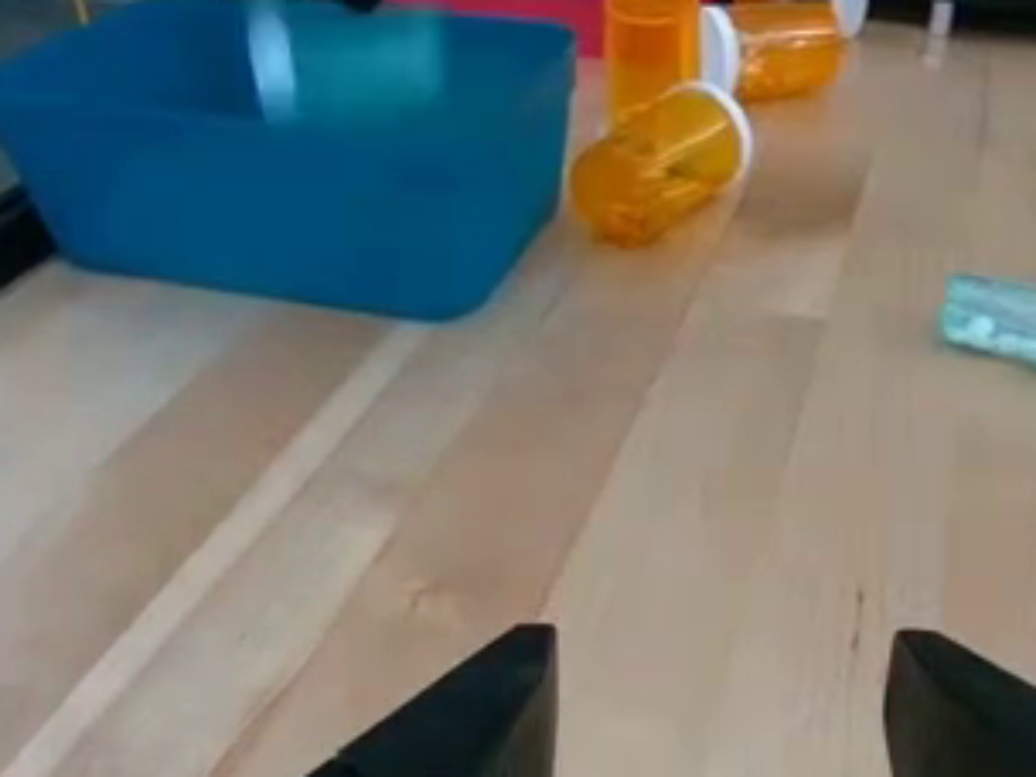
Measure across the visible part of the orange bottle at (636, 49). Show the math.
Physical size ~ 3.8 cm
Endpoints: (604, 49), (696, 49)
Size in the image = 696 - 604 = 92 px
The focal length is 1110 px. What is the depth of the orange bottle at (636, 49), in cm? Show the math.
Distance = focal length * physical size / size in the image = 1110 * 3.8 / 92 = 45.8 cm
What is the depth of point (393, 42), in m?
0.444
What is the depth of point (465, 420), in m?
0.336
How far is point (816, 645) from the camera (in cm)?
26.4
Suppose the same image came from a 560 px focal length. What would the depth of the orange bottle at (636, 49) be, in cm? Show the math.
Distance = focal length * physical size / size in the image = 560 * 3.8 / 92 = 23.1 cm
